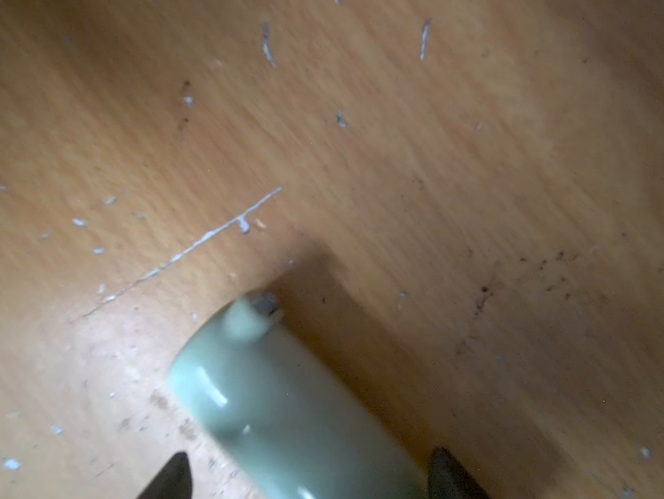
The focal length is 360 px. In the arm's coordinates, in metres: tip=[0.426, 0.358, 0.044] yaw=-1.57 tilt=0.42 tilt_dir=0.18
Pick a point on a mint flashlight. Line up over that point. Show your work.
Mint flashlight: pixel (281, 419)
Going straight down, the gripper lands at: (304, 416)
Error right in the image ≈ -0.004 m
Error up in the image ≈ 0.013 m
Image right, in the arm's axes = (cos(yaw), sin(yaw)) = (cos(-1.57), sin(-1.57)) = (0.001, -1.000)
Image up, in the arm's axes = (-sin(yaw), cos(yaw)) = (1.000, 0.001)
Move = error right × image right + error up × image up = -0.004 × (0.001, -1.000) + 0.013 × (1.000, 0.001) = (0.013, 0.004) m
New position = tip + move = (0.426, 0.358) + (0.013, 0.004) = (0.439, 0.362) m
Distance to move = √(0.013² + 0.004²) = 0.014 m
Lined up already (within 0.02 m)? 0.014 < 0.02, so yes
